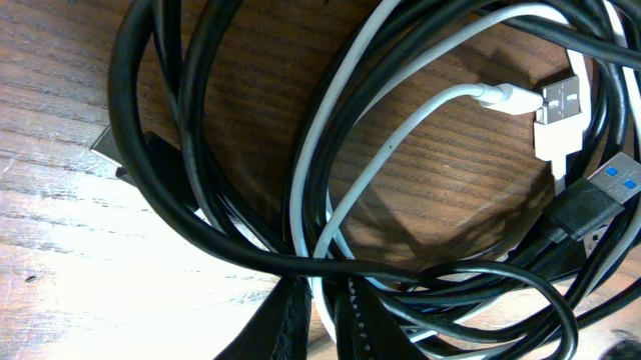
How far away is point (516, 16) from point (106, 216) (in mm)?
124

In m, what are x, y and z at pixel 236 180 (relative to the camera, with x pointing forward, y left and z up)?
(0.092, 0.024, 0.000)

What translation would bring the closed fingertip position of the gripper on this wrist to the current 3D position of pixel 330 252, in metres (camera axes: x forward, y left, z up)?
(0.004, -0.003, 0.012)

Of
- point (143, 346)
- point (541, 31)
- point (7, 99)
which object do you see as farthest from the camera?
point (143, 346)

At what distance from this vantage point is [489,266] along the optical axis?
0.370 ft

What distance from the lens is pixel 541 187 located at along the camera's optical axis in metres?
0.127

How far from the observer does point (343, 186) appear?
0.102 m

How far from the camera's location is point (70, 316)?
9.9 centimetres

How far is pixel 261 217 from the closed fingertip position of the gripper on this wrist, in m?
0.029

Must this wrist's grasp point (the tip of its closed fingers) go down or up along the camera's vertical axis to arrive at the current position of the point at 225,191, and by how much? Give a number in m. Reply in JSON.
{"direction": "up", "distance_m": 0.031}

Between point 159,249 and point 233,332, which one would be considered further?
point 233,332

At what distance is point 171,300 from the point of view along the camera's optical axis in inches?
4.19

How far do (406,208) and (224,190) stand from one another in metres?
0.062

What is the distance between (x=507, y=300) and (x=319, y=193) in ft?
0.407

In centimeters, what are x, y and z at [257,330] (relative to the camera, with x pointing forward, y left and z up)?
(6.4, 1.3, -3.0)

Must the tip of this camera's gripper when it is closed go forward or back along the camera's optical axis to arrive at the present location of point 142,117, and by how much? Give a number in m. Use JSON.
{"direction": "back", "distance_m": 0.017}

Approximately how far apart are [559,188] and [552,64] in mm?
50

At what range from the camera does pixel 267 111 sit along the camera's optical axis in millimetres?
85

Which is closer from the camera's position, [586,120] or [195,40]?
[195,40]

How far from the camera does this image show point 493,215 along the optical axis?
0.418 feet

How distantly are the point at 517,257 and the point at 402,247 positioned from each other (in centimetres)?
4.4

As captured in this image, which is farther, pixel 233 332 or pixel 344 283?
pixel 233 332

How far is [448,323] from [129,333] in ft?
0.356

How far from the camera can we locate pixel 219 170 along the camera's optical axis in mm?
86

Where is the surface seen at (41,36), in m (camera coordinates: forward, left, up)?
(0.066, 0.058, 0.030)

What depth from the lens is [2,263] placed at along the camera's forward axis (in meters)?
0.086

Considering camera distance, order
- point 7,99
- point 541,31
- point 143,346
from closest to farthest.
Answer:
1. point 7,99
2. point 541,31
3. point 143,346
